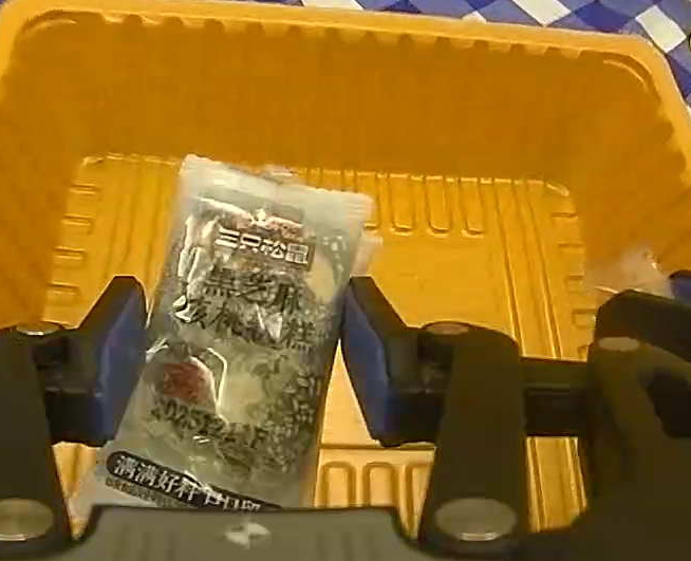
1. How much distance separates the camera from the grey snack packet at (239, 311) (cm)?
15.3 cm
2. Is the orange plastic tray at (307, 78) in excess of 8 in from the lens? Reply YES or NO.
YES
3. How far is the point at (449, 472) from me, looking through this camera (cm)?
7.5 cm
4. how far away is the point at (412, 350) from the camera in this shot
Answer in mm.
112 mm
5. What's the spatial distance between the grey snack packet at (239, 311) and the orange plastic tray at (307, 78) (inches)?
6.8 in
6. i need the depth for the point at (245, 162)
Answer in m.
0.328 m
